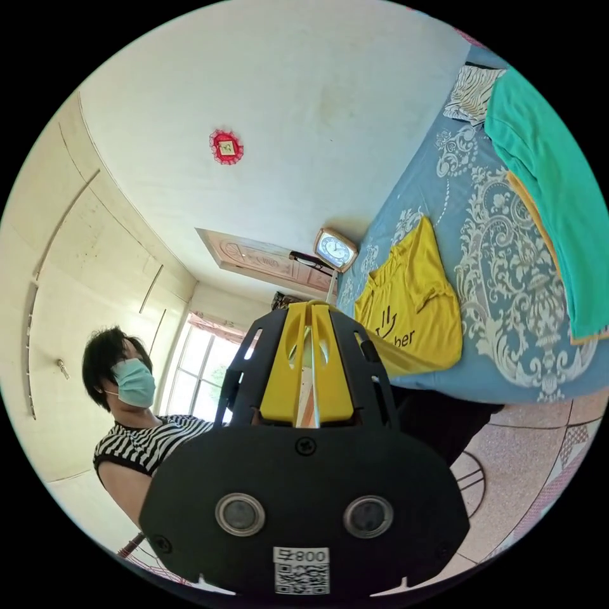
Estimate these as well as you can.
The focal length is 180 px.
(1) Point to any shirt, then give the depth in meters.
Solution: 412,304, 0.55 m
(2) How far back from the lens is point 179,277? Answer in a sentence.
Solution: The depth is 3.30 m.
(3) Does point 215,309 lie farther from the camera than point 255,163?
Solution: Yes.
